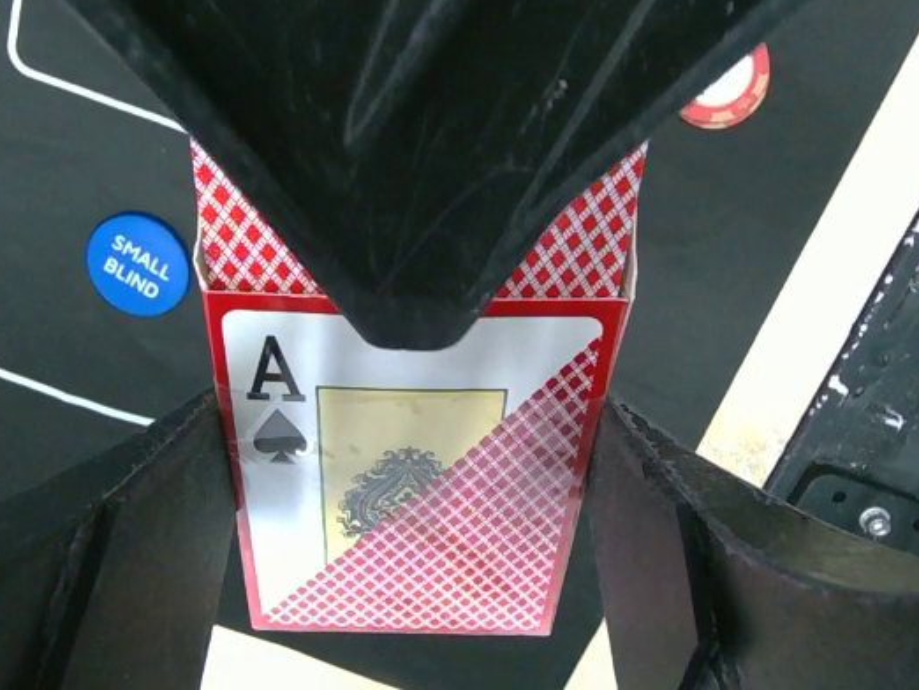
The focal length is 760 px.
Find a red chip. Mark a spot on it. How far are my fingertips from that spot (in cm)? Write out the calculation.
Where the fingertips would meet: at (413, 398), depth ≈ 14.8 cm
Red chip: at (735, 99), depth ≈ 29.3 cm
Ahead = object depth - fingertip depth = 29.3 - 14.8 = 14.5 cm
Right of the fingertips ≈ 11.7 cm
Down from the fingertips ≈ -9.2 cm
Total distance = sqrt(ahead^2 + right^2 + down^2) = sqrt(14.5^2 + 11.7^2 + (-9.2)^2) = 20.8 cm
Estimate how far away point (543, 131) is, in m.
0.072
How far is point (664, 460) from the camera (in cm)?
10.2
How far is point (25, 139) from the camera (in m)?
0.334
